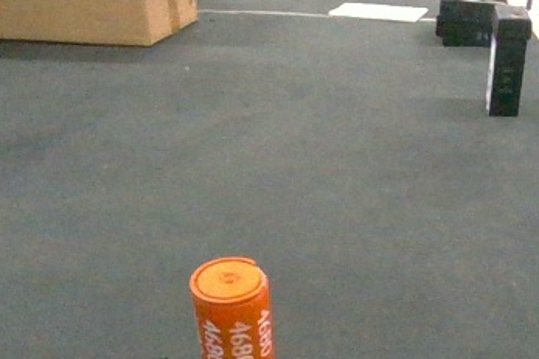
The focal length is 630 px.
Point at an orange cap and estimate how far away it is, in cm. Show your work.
Location: (232, 328)
Edge pixels: (199, 334), (272, 322)
Size in pixels = sqrt((272 - 199)**2 + (334 - 322)**2) = 74 px
True size ~ 4.4 cm
Distance from the camera = focal length * true size / size in pixels = 630 * 4.4 / 74 = 37.5 cm
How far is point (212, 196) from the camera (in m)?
0.65
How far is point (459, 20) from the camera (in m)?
1.18
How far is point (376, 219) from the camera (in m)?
0.61
